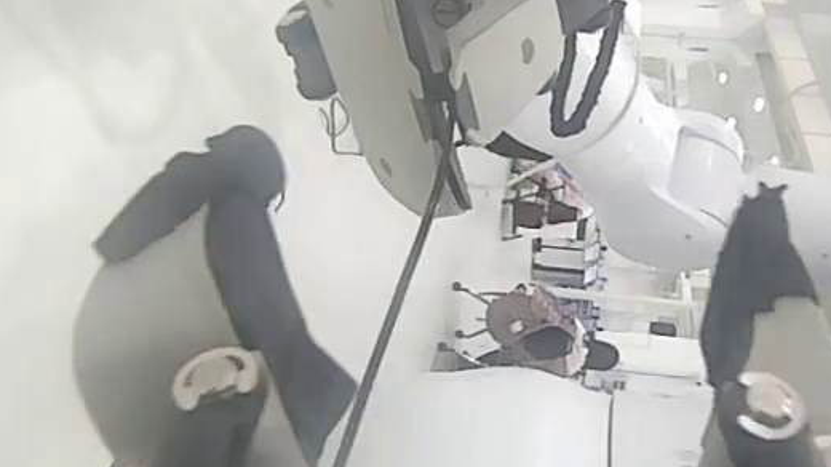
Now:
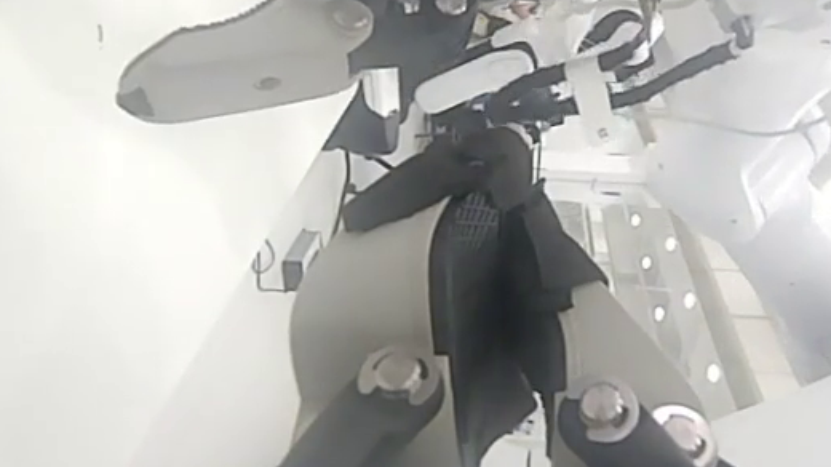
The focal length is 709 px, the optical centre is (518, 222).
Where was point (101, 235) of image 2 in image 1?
[48, 178]
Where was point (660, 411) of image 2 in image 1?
moved
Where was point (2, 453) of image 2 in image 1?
out of view
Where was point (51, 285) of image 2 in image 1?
out of view
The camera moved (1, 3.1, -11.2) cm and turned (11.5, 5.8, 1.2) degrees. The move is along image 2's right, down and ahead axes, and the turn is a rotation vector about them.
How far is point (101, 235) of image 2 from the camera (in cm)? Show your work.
Same point in image 1: (48, 178)
Lens distortion: small
Without the rotation = (48, 178) rotated by (-11.5, -5.8, -1.2) degrees = (-68, 335)
Parallax in x = -68 − 101 = -169 px
Pixels from centre = -68 − 518 = -586 px
Depth = (focal length × move right − pixels from centre × move ahead) / parallax = (709 × 1 − (-586) × (-11.2)) / (-169) = (709 − 6563.2) / (-169) = -5854.2 / (-169) = 34.6 cm
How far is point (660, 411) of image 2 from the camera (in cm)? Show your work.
Same point in image 1: it moved, so can't triangulate
Depth by eye ≈ 9.2 cm
